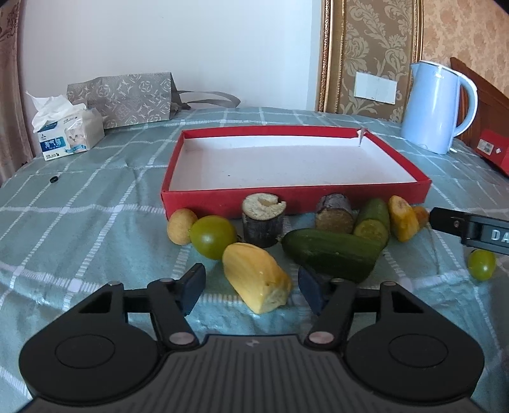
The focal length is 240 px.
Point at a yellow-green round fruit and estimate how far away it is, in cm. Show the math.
Pixel: (212, 233)
Edge pixels: (197, 251), (227, 219)
Size in the image = √((227 − 197)² + (251 − 219)²) = 44 px
Physical size ≈ 3.3 cm
Depth = focal length × physical size ÷ size in the image = 240 × 3.3 ÷ 44 = 18.0 cm
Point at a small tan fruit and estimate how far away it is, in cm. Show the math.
Pixel: (181, 221)
Edge pixels: (175, 243), (186, 208)
Size in the image = √((186 − 175)² + (243 − 208)²) = 37 px
Physical size ≈ 3.0 cm
Depth = focal length × physical size ÷ size in the image = 240 × 3.0 ÷ 37 = 19.5 cm
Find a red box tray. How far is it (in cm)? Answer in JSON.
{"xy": [216, 166], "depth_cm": 31.0}
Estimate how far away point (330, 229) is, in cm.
20.0
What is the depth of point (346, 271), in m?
0.160
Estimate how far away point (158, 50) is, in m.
0.637
